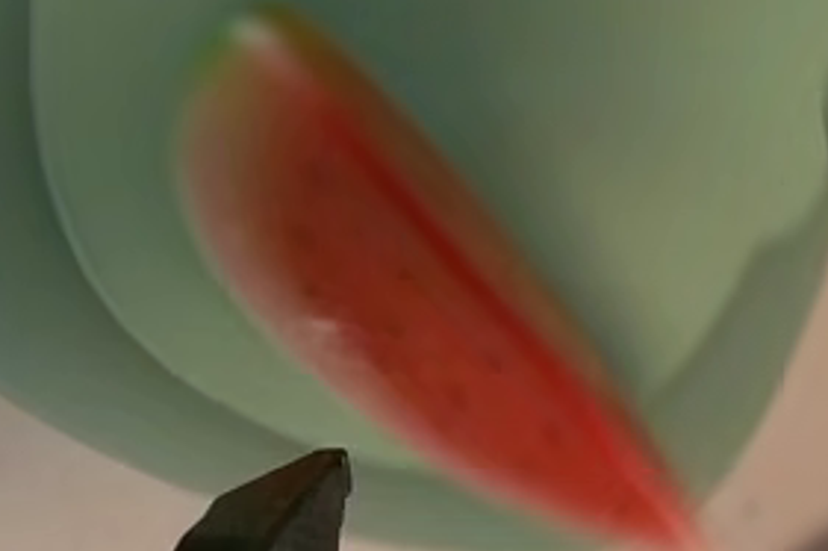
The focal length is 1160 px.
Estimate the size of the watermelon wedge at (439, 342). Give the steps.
Physical size: about 13.7 cm
Opposite edges: (203, 73), (609, 537)
Size in pixels = sqrt((609 - 203)^2 + (537 - 73)^2) = 617 px
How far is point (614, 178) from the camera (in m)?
0.261
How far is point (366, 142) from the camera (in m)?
0.229
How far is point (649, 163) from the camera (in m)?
0.265
